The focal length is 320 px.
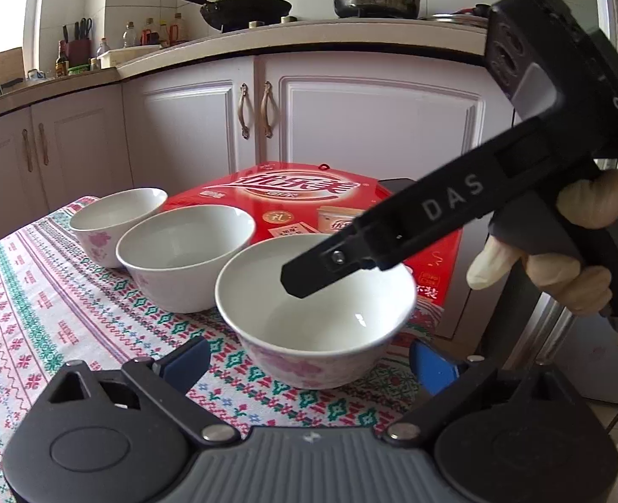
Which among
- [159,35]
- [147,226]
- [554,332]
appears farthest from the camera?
[159,35]

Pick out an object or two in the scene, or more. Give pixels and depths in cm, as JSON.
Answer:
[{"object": "red gift box", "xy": [298, 195], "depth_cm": 47.2}, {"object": "wok", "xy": [247, 9], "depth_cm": 75.3}]

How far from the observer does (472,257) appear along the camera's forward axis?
65.4 cm

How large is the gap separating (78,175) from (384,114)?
992mm

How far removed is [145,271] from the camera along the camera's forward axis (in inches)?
7.02

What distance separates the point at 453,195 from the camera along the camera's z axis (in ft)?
0.287

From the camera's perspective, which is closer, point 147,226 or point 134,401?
point 134,401

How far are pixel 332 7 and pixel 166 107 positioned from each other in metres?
0.683

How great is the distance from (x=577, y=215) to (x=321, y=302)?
0.155 metres

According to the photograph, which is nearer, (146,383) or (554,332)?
(146,383)

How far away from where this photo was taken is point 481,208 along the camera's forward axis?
0.085 meters

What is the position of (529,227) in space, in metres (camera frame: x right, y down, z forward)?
(0.098, -0.012, 0.116)

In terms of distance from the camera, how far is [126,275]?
264 mm

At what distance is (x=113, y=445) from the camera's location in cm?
4.6

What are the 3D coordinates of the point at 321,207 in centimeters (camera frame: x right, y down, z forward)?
(1.7, -6.2, 43.9)

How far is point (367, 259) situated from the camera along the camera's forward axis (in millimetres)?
114

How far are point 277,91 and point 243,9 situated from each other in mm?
395

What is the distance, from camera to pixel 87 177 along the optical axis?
904mm
